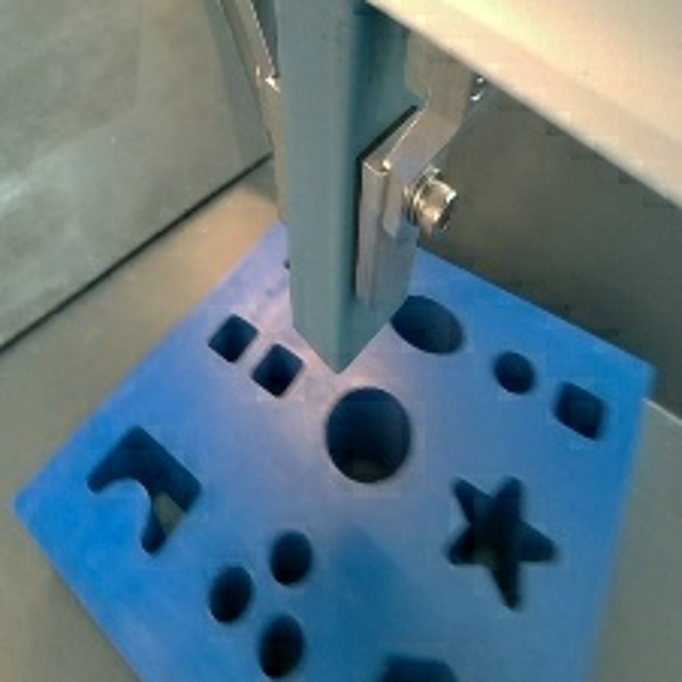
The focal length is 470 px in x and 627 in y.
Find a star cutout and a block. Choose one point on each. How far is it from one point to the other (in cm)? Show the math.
Star cutout: pixel (496, 535), depth ~ 22.5 cm
Block: pixel (433, 523), depth ~ 20.2 cm
Offset across the image ~ 3.8 cm
Depth offset = 22.5 - 20.2 = 2.3 cm
Total distance = sqrt(offset across the image**2 + depth offset**2) = sqrt(3.8**2 + 2.3**2) = 4.4 cm
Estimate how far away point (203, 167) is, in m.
0.425
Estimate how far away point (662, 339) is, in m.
0.277
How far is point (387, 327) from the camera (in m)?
0.265
